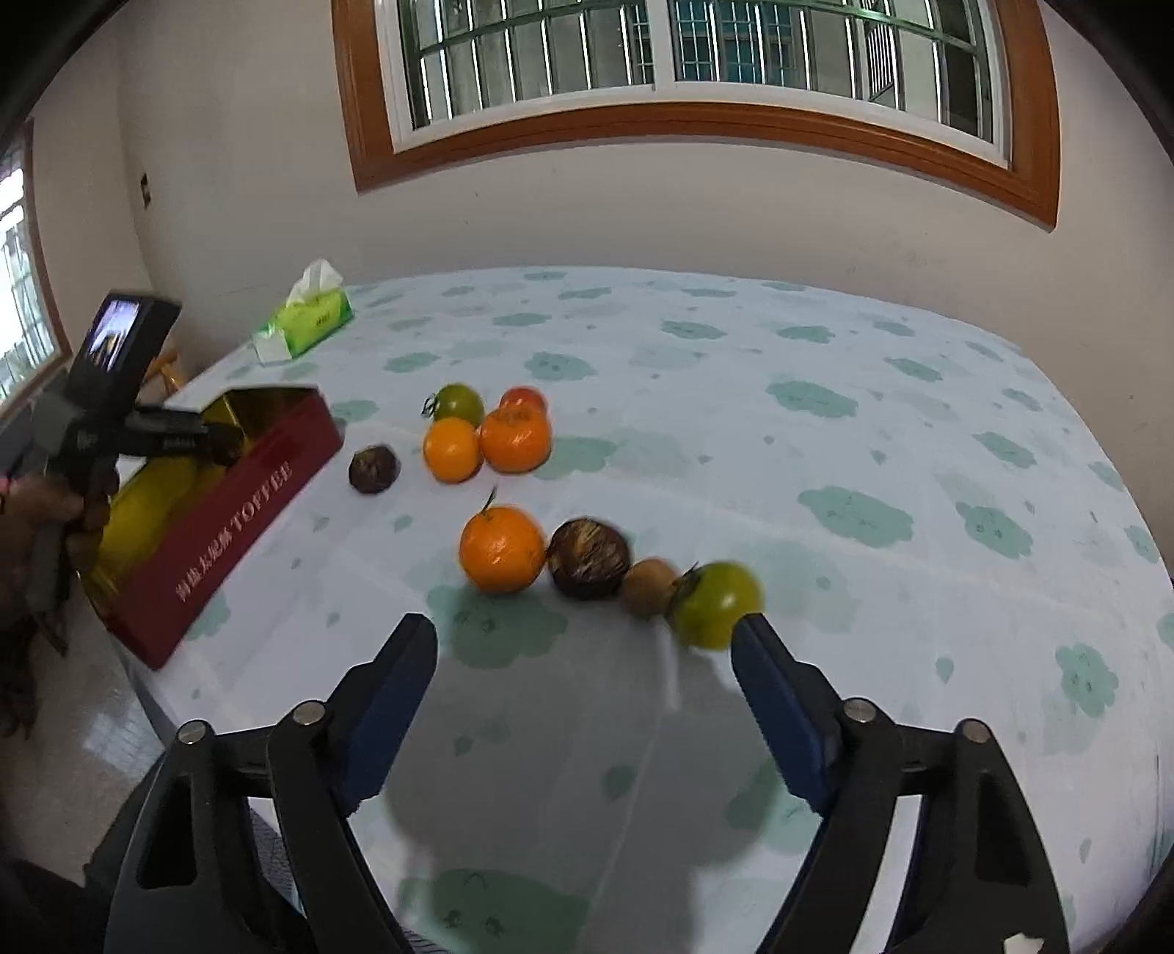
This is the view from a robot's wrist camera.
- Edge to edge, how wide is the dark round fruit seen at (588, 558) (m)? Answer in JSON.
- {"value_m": 0.035}
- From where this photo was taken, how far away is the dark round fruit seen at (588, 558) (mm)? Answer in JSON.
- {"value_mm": 190}
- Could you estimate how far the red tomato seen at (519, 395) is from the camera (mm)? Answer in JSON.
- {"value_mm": 286}
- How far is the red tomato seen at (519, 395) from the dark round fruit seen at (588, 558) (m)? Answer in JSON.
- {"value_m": 0.140}
